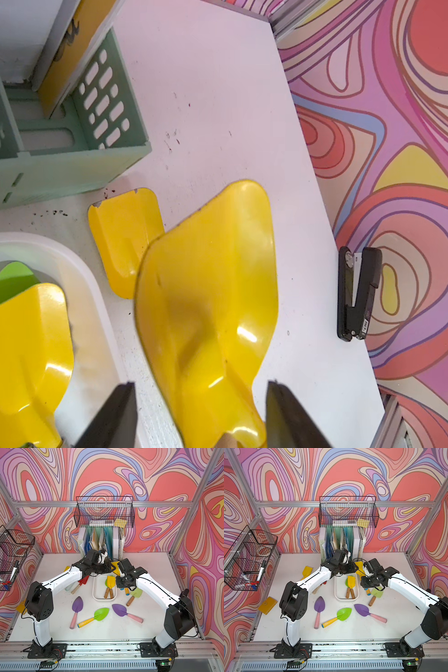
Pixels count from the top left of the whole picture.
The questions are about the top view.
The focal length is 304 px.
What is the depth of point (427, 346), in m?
0.549
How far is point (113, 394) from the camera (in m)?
0.087
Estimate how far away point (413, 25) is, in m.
0.464
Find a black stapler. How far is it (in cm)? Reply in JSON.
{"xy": [357, 292], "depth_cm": 51.6}
